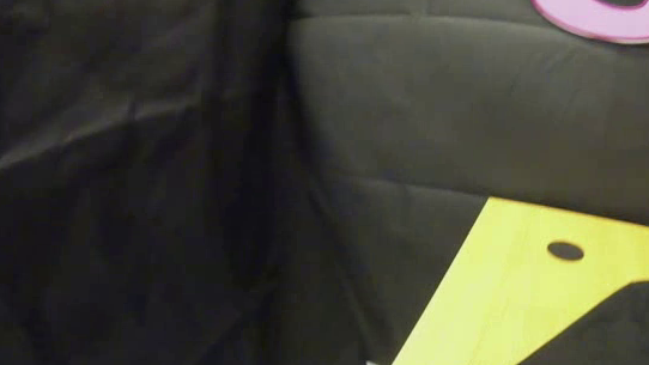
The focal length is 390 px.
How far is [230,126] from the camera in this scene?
56.3 centimetres

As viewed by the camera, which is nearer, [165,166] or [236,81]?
[165,166]

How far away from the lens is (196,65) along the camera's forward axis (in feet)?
1.592

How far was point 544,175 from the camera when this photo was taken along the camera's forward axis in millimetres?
559

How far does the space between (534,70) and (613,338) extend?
47.3cm

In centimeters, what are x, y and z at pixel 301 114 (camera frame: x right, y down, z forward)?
(-5.3, -15.8, 76.9)

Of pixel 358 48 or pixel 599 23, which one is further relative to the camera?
pixel 358 48

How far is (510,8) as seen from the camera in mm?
510

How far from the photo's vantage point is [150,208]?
0.438 metres

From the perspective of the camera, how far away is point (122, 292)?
1.308ft

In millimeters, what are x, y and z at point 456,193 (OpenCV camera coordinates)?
(236, 19, 652)

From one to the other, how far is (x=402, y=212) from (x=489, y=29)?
42.0 cm

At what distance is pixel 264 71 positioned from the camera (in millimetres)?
641

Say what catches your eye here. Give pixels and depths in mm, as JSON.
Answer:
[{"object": "yellow wooden table", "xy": [525, 290], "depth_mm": 344}]

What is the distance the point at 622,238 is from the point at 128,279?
67.0cm

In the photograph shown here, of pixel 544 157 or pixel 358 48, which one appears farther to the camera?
pixel 358 48

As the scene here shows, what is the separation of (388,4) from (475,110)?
0.902 ft

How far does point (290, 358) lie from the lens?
74.1 cm
